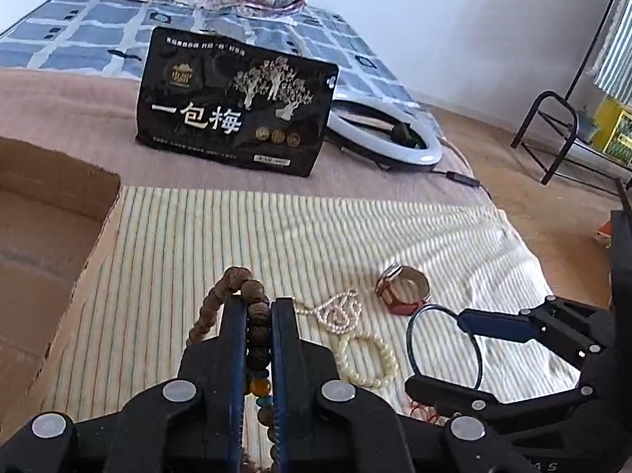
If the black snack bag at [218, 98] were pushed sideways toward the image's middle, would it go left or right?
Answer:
Right.
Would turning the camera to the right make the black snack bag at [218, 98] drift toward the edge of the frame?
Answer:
Yes.
